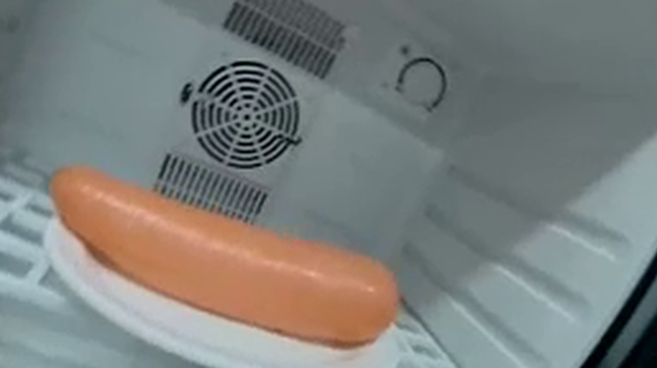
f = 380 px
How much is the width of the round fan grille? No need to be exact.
8 cm
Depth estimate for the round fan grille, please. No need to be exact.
28 cm
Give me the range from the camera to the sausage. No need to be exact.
15 cm
